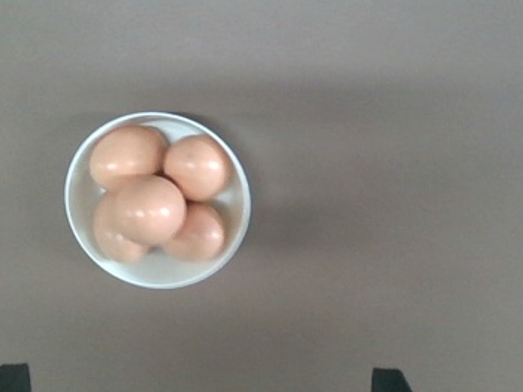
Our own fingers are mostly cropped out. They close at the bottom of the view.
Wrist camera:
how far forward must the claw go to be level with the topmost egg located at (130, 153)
~208mm.
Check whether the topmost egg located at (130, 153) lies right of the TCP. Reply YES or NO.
NO.
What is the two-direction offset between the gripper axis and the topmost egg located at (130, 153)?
Left: 60mm, up: 47mm.
